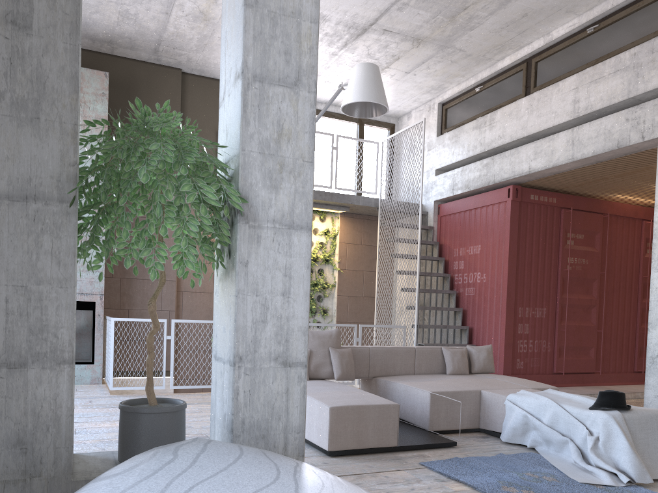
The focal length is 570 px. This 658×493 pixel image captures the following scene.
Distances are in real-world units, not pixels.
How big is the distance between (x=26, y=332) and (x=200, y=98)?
326 inches

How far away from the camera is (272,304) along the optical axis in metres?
2.96

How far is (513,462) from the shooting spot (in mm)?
4400

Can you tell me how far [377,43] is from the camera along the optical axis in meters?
8.87

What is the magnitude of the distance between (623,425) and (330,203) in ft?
22.1

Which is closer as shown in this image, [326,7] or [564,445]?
[564,445]

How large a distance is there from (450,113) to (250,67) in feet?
26.4

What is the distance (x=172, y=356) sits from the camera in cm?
752

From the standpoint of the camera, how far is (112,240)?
2893 millimetres

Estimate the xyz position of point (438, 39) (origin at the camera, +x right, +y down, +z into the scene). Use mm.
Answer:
(1572, -2913, 8704)

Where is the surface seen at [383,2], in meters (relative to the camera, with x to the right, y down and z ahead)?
(0.69, -3.05, 7.78)

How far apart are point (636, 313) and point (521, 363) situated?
2.70m

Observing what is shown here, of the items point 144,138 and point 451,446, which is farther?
point 451,446

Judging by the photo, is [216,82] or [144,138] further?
[216,82]

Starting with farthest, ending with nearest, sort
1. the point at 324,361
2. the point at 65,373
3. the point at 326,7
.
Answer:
1. the point at 326,7
2. the point at 324,361
3. the point at 65,373

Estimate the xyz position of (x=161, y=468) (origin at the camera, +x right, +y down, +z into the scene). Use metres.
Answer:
(-0.60, 0.79, 1.94)

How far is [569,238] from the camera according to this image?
929 cm

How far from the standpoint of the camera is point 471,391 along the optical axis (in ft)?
18.4

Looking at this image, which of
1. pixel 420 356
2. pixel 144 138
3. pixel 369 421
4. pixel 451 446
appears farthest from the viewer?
pixel 420 356

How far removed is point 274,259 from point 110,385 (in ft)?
17.0

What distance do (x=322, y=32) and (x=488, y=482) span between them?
22.2 ft

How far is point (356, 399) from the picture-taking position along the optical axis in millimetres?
4733

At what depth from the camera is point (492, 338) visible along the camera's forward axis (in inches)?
349
